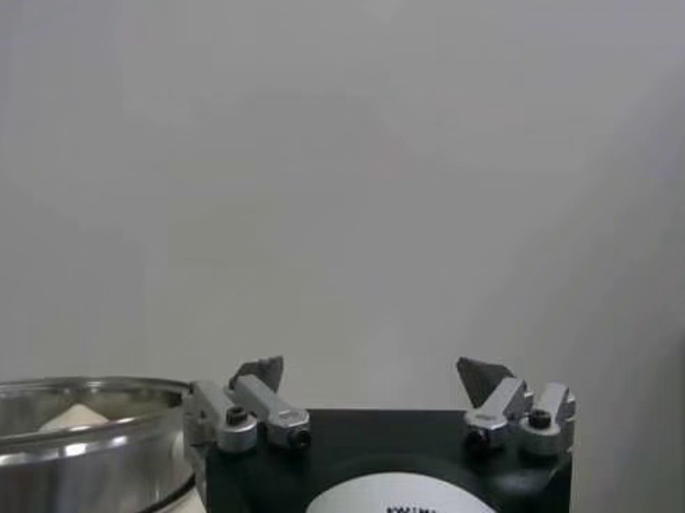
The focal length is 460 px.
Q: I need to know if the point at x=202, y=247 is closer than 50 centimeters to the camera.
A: no
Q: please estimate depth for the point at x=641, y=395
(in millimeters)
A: roughly 705 millimeters
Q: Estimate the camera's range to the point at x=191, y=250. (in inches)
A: roughly 27.8 inches
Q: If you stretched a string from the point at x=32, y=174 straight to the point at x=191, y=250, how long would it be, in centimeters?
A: roughly 27.4 centimeters
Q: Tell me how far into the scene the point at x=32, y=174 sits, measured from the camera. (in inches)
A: roughly 28.0 inches
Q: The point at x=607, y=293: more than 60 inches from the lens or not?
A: no
